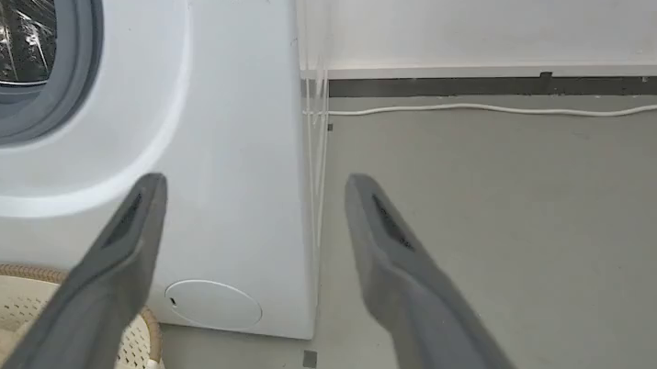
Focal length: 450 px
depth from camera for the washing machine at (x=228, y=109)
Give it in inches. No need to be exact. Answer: 12
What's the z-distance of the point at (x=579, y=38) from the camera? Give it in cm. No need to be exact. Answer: 83
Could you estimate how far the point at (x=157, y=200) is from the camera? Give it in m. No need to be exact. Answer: 0.09
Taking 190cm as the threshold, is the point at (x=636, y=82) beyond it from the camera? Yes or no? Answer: no
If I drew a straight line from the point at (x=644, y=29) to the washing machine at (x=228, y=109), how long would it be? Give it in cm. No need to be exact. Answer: 80
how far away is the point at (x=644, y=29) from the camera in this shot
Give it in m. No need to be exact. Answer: 0.82
